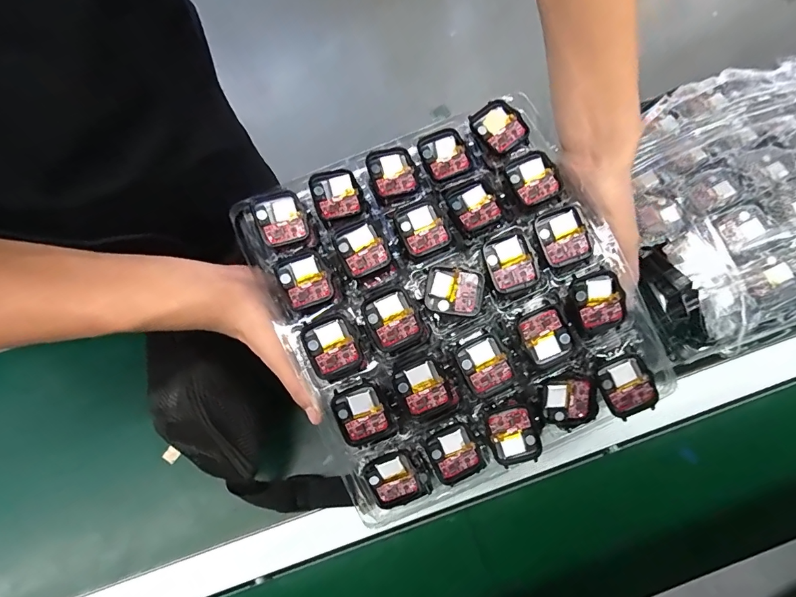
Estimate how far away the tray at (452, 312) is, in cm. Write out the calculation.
Edge pixels: (373, 149), (514, 475)
Physical size ~ 27.7 cm
Size in the image = sqrt((514 - 373)**2 + (475 - 149)**2) = 355 px
Focal length ~ 420 px
Depth = focal length * physical size / size in the image = 420 * 27.7 / 355 = 32.8 cm
